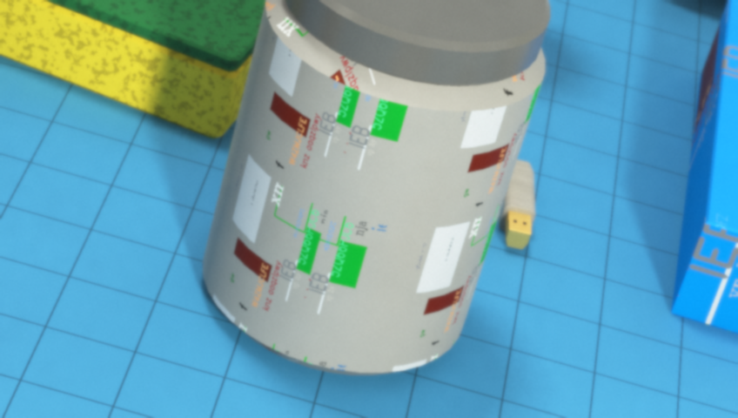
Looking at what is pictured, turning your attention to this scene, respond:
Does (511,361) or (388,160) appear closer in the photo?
(388,160)

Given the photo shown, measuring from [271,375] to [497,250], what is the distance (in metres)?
0.12

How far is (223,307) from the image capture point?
737 mm

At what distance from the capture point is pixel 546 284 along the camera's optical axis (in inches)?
31.70

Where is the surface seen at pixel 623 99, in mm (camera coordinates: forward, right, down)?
(928, 101, -43)

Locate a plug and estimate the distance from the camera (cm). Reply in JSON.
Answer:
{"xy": [519, 206], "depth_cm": 82.1}

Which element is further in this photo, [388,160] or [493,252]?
[493,252]

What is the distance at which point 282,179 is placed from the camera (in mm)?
701

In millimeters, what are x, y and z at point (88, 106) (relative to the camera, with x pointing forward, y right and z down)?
(830, -99, -36)

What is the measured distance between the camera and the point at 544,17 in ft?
2.29

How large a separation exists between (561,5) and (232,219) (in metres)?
0.30

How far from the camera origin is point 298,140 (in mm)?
692

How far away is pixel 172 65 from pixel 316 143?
14.5cm

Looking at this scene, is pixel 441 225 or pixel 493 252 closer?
pixel 441 225

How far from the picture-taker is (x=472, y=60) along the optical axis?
2.211 ft

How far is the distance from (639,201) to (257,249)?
200 mm

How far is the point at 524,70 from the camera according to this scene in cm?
69.8

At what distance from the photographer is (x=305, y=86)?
0.68m
